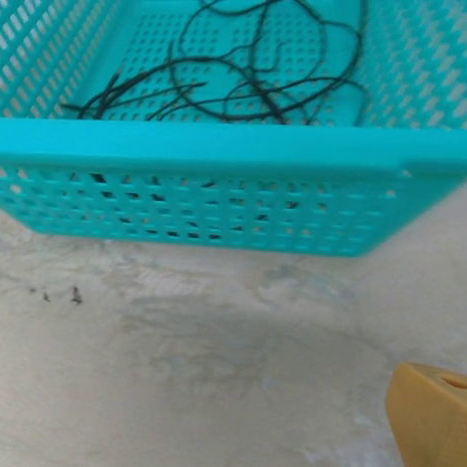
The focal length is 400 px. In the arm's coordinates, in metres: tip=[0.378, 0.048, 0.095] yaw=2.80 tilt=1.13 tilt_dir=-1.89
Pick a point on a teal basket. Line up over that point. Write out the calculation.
Teal basket: at (331, 186)
Going straight down, the gripper lands at: (200, 448)
Offset right in the image ≈ 0.049 m
Offset up in the image ≈ 0.067 m
Image right, in the arm's axes = (cos(yaw), sin(yaw)) = (cos(2.80), sin(2.80)) = (-0.942, 0.335)
Image up, in the arm's axes = (-sin(yaw), cos(yaw)) = (-0.335, -0.942)
Move = offset right · image right + offset up · image up = 0.049 · (-0.942, 0.335) + 0.067 · (-0.335, -0.942) = (-0.069, -0.047) m
Goal = tip + move = (0.378, 0.048) + (-0.069, -0.047) = (0.309, 0.001) m
Length of the move = √((-0.069)² + (-0.047)²) = 0.083 m
Lined up to begin with (within 0.02 m)? 0.083 ≥ 0.02, so no
